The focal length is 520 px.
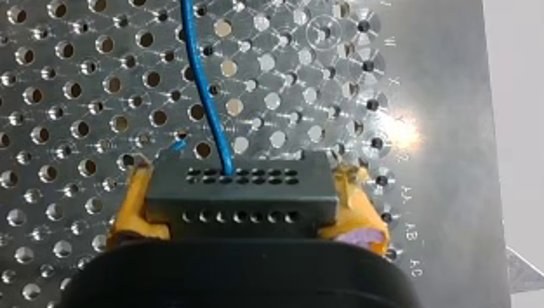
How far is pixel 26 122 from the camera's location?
0.26 metres

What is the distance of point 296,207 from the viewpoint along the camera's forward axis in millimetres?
115

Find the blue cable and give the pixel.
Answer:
(195,61)

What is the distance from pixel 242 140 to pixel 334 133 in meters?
0.05

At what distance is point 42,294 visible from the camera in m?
0.27

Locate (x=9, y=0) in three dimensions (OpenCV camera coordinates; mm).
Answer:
(-130, -76, 251)

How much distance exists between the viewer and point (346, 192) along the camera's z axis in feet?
0.42

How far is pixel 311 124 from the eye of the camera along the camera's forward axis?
0.893ft

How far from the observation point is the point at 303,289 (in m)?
0.08

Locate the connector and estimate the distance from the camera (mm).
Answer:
[238, 195], 114 mm

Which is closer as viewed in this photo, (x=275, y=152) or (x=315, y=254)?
(x=315, y=254)

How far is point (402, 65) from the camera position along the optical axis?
10.76 inches

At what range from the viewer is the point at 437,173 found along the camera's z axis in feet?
0.92

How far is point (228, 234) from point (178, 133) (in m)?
0.16

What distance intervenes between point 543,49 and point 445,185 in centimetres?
8.9

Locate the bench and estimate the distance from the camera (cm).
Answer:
(4, 70), 25.4 cm

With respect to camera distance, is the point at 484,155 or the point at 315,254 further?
the point at 484,155

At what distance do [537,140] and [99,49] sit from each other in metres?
0.24

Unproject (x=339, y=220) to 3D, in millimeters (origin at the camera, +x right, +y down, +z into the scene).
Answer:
(15, 15, 119)

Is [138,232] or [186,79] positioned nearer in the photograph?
[138,232]
